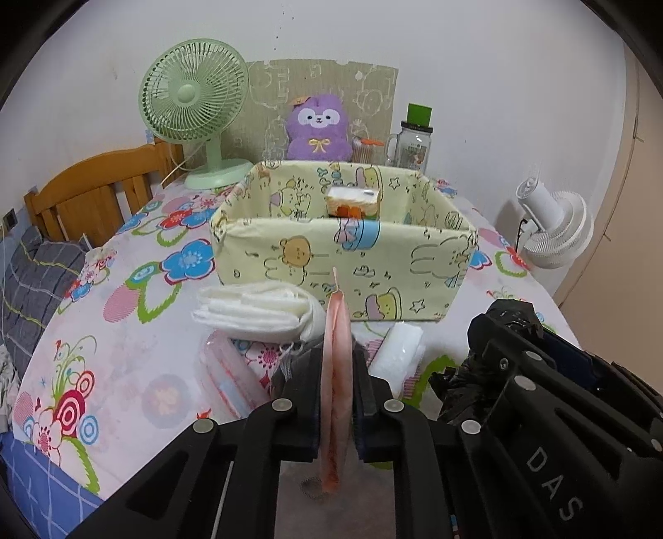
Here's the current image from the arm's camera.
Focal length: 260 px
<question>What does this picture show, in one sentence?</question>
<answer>It shows a black gripper in front of a flower-patterned table that holds a pale yellow cartoon-print bin, a fan and various small items.</answer>
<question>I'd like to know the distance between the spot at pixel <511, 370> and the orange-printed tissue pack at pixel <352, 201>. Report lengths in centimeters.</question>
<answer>Approx. 20.9 cm.</answer>
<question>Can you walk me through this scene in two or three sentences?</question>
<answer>A table with a colourful floral cover stands against a pale wall, with a cartoon-print fabric bin in the middle and a green fan, a purple character item and a green-lidded clear bottle behind it. In front of the bin lie a white bundle and some small packages, while black gripper parts fill the bottom of the view. A wooden chair back and a bed with dark checked fabric are on the left, and a white fan is on the right.</answer>
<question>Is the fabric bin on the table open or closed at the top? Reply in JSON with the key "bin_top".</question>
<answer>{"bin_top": "open"}</answer>
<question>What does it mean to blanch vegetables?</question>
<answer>Boil briefly, then cool in ice water.</answer>
